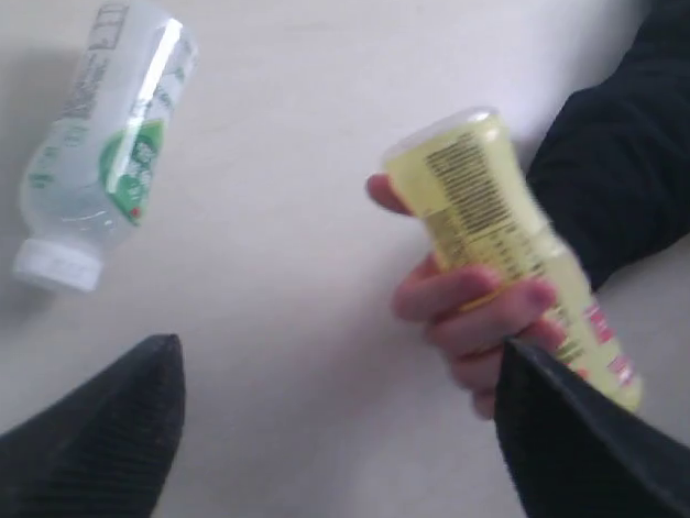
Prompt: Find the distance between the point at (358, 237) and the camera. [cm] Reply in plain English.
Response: The depth of the point at (358, 237) is 41.0 cm.

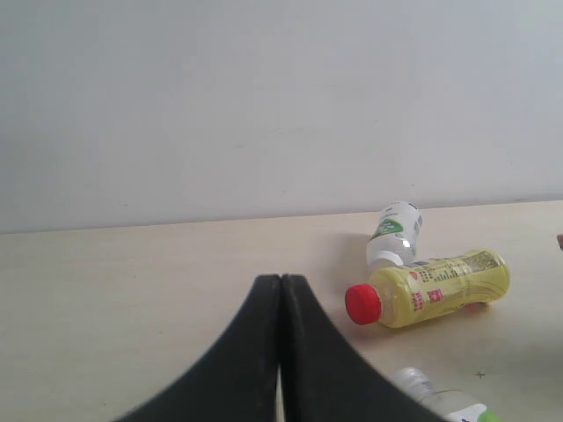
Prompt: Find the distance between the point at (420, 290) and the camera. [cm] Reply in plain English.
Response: The depth of the point at (420, 290) is 45.2 cm.

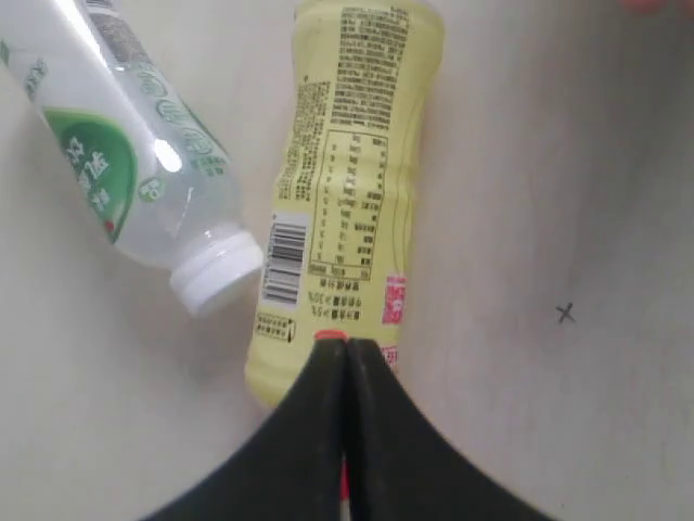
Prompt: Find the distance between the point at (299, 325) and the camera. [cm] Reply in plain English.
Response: The depth of the point at (299, 325) is 20.2 cm.

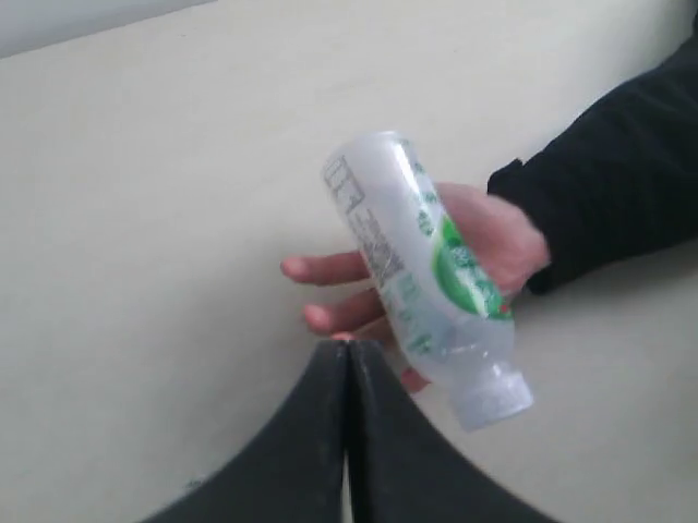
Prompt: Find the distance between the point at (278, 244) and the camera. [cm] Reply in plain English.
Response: The depth of the point at (278, 244) is 41.3 cm.

